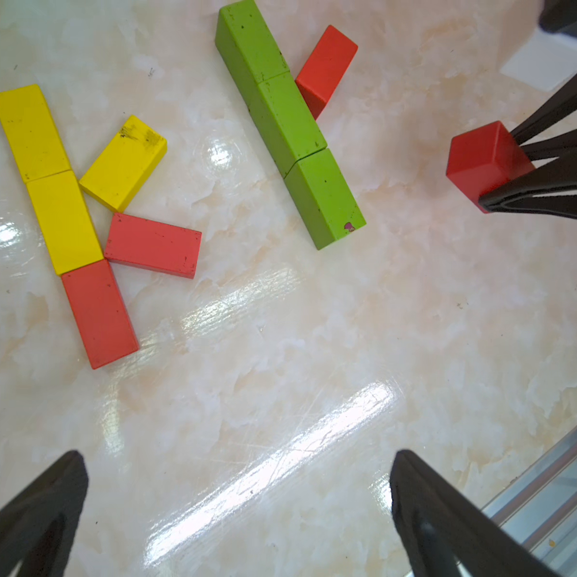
How much is the width of the red block at column 152, row 244?
Answer: 3.1 centimetres
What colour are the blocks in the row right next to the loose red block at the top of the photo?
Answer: Green
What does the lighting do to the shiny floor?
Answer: Leaves bright, glossy reflections
How long would the red block at column 152, row 244 be if I held it up to a ruler?
Answer: 5.9 centimetres
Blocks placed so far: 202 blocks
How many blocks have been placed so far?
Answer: 202 blocks
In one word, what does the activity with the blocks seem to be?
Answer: Arranging
